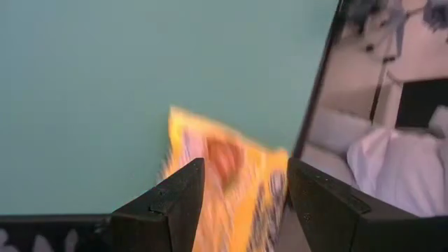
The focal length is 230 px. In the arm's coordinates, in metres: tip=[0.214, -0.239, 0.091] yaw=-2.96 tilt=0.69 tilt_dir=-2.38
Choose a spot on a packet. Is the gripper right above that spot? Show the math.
Packet: pixel (224, 174)
Spot straight below the gripper: (186, 155)
Offset right in the picture ≈ 0.027 m
Offset up in the picture ≈ -0.016 m
Picture right, in the arm's axes = (cos(yaw), sin(yaw)) = (cos(-2.96), sin(-2.96)) = (-0.984, -0.181)
Picture up, in the arm's axes = (-sin(yaw), cos(yaw)) = (0.181, -0.984)
Move = offset right × picture right + offset up × picture up = 0.027 × (-0.984, -0.181) + (-0.016) × (0.181, -0.984) = (-0.029, 0.011) m
Goal = tip + move = (0.214, -0.239) + (-0.029, 0.011) = (0.185, -0.228) m
Distance to move = √((-0.029)² + 0.011²) = 0.031 m
Lined up (within 0.02 m)? 0.031 ≥ 0.02, so no
